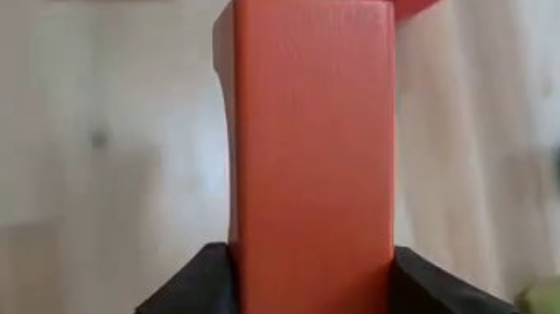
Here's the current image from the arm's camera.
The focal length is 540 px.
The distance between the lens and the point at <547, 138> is 27 centimeters.
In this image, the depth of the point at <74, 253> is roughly 17 centimeters.
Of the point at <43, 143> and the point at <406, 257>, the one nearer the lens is the point at <406, 257>.
